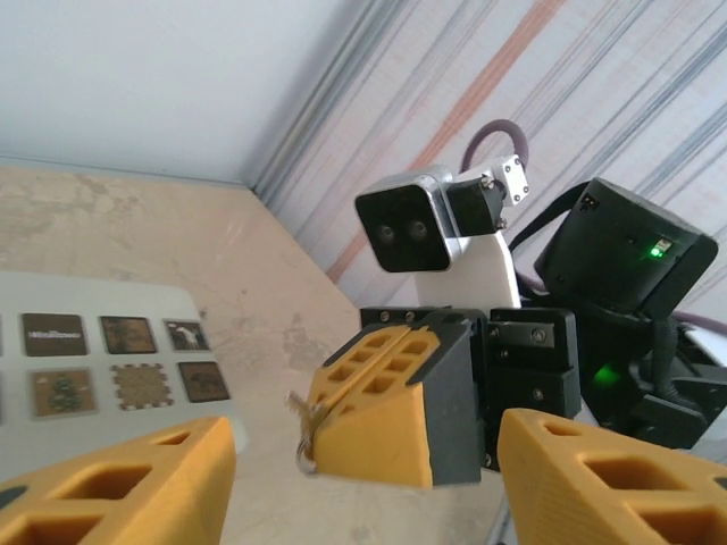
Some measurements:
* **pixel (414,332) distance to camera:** 0.183 metres
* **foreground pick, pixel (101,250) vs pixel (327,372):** Pixel (327,372)
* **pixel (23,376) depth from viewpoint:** 0.279 metres
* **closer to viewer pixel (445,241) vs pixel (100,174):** Pixel (445,241)
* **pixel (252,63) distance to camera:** 0.789 metres
